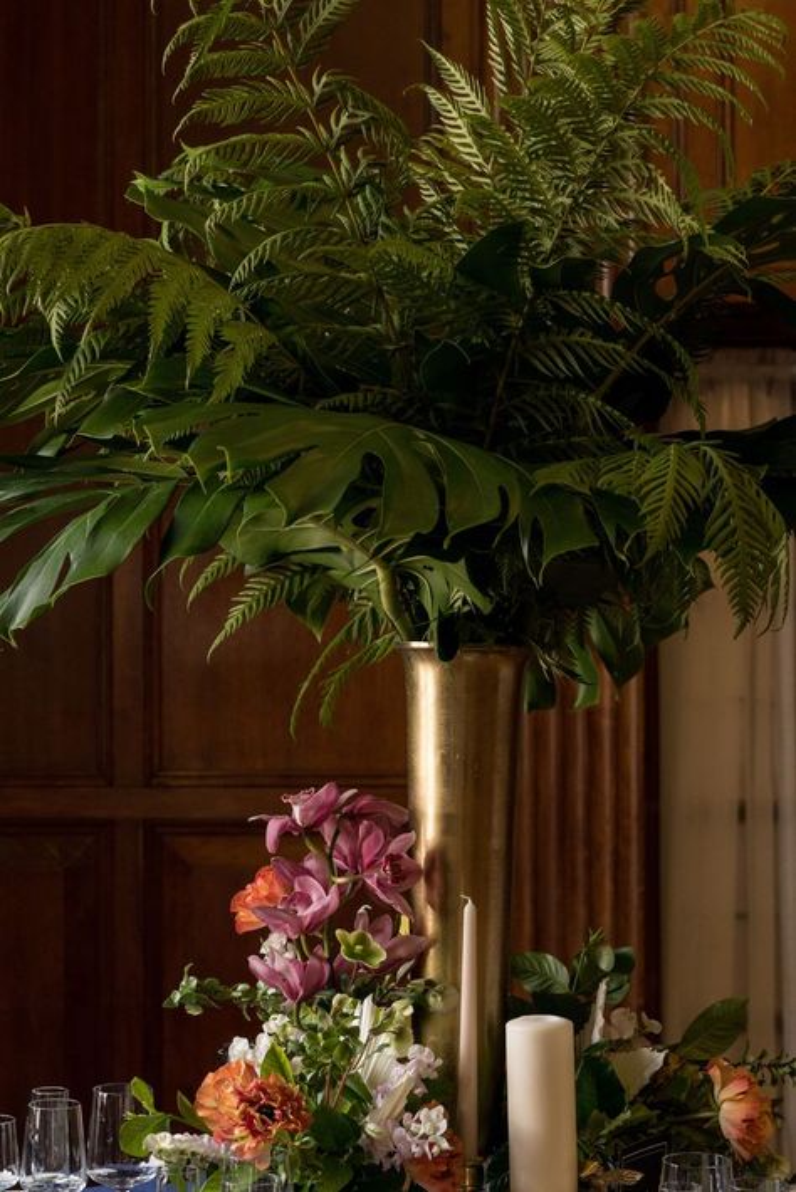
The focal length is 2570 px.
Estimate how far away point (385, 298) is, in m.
2.86
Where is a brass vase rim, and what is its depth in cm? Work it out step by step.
Position in the image: (466, 648)
Edges: (397, 647), (529, 650)
Size in the image = sqrt((529 - 397)**2 + (650 - 647)**2) = 132 px
Actual size ~ 15.4 cm
Distance = focal length * actual size / size in the image = 2570 * 15.4 / 132 = 299.8 cm
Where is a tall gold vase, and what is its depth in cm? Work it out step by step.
Position in the image: (464, 830)
Edges: (459, 653), (484, 1142)
Size in the image = sqrt((484 - 459)**2 + (1142 - 653)**2) = 490 px
Actual size ~ 56.0 cm
Distance = focal length * actual size / size in the image = 2570 * 56.0 / 490 = 293.7 cm
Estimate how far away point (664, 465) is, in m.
2.66
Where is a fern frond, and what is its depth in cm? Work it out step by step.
Position in the image: (743, 538)
Edges: (724, 452), (758, 615)
Size in the image = sqrt((758 - 724)**2 + (615 - 452)**2) = 167 px
Actual size ~ 17.5 cm
Distance = focal length * actual size / size in the image = 2570 * 17.5 / 167 = 269.3 cm
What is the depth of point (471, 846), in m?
2.93
